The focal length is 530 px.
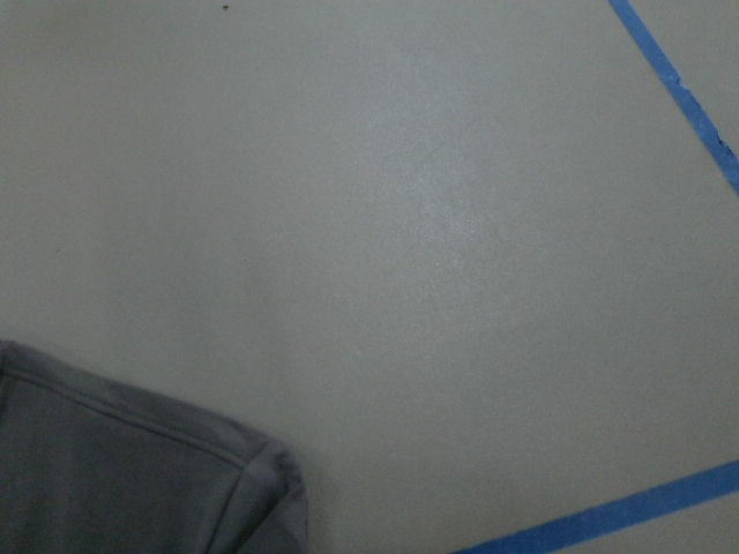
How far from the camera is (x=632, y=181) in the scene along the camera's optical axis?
25.6 centimetres

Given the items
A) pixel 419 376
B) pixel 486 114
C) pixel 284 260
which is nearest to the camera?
pixel 419 376

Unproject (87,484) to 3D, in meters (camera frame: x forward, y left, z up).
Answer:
(0.224, 0.120, -0.088)

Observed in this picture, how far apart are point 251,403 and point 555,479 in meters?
0.129

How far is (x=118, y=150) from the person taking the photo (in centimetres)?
29.4

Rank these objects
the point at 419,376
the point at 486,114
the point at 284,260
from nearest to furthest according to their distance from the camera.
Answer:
the point at 419,376 < the point at 284,260 < the point at 486,114

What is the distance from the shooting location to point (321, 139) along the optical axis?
283mm

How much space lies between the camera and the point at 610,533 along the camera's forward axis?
0.653 feet

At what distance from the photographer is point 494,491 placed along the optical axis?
0.685 feet

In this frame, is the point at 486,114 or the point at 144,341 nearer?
the point at 144,341

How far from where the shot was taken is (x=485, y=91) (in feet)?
0.936

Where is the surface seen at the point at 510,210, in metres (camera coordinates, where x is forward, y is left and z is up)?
(0.256, -0.067, 0.031)

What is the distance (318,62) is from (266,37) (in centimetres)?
3.9

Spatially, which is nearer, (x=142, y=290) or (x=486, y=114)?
(x=142, y=290)

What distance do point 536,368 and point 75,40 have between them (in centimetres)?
33.2

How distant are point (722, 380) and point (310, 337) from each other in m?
0.173

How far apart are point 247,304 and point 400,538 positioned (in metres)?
0.120

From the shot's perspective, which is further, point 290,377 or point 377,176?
point 377,176

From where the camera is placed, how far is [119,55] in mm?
321

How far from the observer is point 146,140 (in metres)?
0.294

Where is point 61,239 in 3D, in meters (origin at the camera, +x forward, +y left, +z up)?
(0.275, 0.159, 0.018)

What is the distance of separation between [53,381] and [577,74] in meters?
0.302

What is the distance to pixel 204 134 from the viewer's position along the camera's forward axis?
0.292 m
